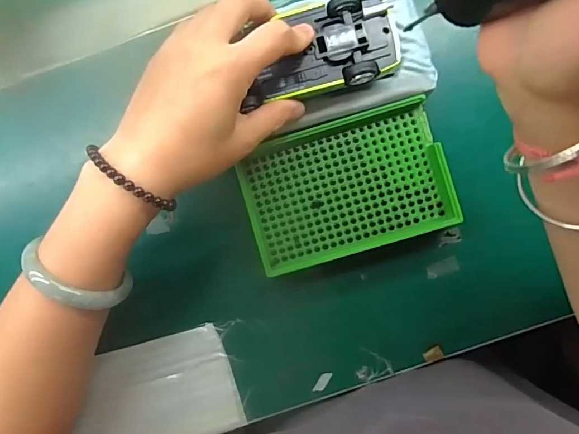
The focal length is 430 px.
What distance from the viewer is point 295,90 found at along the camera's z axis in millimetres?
275

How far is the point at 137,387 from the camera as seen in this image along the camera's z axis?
1.019 feet

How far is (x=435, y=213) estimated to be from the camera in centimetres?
31.3

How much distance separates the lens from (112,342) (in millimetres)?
292

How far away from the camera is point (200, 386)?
12.48 inches

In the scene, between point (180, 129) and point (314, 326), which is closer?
point (180, 129)

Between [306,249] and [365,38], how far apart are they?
0.143 m

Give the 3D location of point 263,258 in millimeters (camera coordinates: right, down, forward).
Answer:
(-18, 29, 301)

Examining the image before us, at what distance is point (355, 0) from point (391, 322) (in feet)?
0.728

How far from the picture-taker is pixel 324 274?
1.069ft

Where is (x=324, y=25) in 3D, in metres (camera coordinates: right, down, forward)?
(0.021, -0.121, 0.276)

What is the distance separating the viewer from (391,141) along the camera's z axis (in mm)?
313

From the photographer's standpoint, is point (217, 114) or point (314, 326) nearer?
point (217, 114)

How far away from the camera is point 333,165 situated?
0.311 metres

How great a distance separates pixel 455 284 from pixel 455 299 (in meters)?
0.011

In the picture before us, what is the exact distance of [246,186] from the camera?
0.303 metres

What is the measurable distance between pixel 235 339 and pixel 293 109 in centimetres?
17.1

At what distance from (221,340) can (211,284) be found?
0.137 feet

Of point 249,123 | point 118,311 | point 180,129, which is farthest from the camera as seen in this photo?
point 118,311

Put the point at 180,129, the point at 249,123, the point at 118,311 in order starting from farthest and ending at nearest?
the point at 118,311
the point at 249,123
the point at 180,129

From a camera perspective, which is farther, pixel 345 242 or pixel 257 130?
pixel 345 242

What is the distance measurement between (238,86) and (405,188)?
146mm

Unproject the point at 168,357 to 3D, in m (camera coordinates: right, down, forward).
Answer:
(-0.089, 0.103, 0.310)
